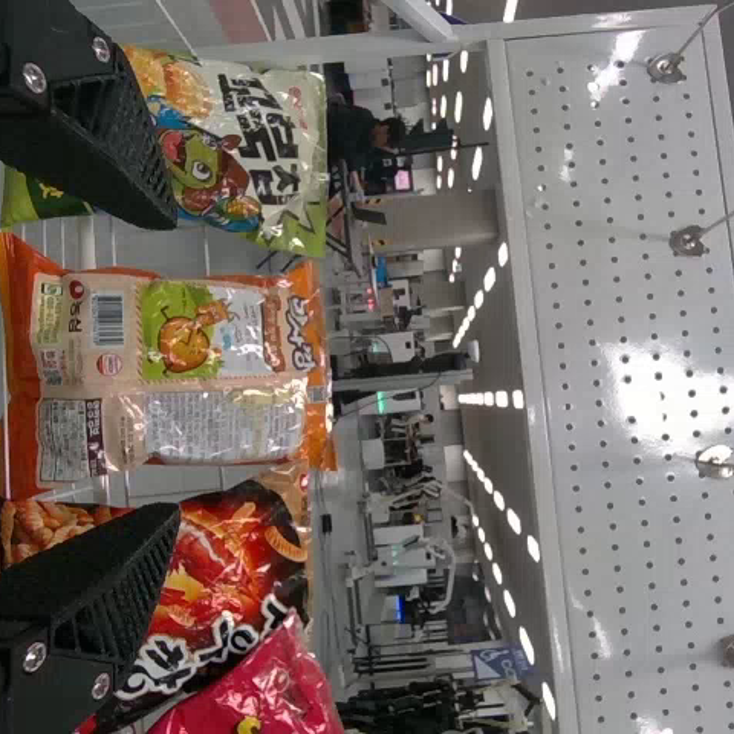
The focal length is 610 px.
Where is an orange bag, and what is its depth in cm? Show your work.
Location: (138, 367)
Edge pixels: (8, 365), (325, 351)
Apparent size = sqrt((325 - 8)^2 + (365 - 351)^2) = 317 px
Physical size ≈ 21.2 cm
Depth = focal length * physical size / apparent size = 610 * 21.2 / 317 = 40.8 cm
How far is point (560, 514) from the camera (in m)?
0.459
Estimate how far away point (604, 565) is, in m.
0.454
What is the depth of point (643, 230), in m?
0.470
